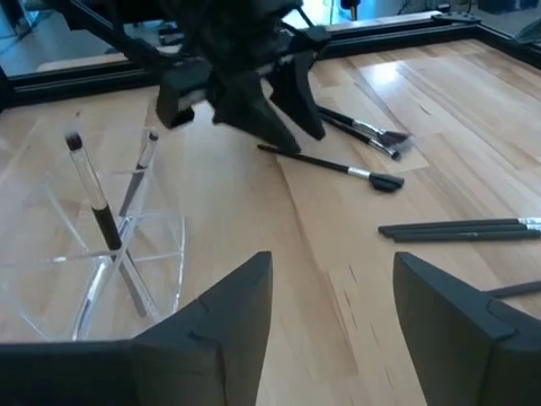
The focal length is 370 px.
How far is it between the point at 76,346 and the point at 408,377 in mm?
198

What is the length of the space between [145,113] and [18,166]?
0.483ft

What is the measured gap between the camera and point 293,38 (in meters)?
0.340

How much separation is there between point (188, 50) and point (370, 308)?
25.8 centimetres

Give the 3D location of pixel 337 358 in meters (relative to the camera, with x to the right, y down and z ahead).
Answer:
(0.039, 0.088, 0.205)

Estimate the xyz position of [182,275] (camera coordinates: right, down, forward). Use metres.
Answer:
(-0.062, 0.052, 0.266)

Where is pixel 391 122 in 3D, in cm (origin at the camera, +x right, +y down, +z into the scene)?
(13.5, -8.9, 39.6)

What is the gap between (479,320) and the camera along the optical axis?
0.063 metres

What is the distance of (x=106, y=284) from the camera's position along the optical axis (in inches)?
10.54

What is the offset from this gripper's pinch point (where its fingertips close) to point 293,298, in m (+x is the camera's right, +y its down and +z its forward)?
(-0.004, 0.043, 0.132)

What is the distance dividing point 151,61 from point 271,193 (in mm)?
325

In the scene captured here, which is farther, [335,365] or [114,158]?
[114,158]

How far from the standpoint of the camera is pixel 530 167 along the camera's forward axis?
12.29 inches

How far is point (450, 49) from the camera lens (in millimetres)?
545

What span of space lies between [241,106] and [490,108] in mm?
291

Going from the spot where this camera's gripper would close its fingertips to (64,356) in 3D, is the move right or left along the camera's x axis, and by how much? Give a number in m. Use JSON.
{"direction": "left", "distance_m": 0.039}

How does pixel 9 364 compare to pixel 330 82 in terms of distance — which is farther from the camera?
pixel 330 82

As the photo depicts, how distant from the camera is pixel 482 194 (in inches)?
11.51

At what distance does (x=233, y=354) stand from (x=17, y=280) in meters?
0.283

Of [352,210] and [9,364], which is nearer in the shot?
[9,364]

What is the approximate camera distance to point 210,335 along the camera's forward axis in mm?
60

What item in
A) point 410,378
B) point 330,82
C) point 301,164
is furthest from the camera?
point 330,82

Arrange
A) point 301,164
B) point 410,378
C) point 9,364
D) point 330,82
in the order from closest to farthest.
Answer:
point 9,364, point 410,378, point 301,164, point 330,82

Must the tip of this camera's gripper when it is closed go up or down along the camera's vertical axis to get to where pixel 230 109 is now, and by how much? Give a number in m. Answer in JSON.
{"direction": "up", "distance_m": 0.098}

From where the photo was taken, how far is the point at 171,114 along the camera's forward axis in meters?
0.285

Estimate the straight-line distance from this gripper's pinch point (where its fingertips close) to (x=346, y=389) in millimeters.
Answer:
118

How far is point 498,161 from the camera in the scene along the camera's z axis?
323mm
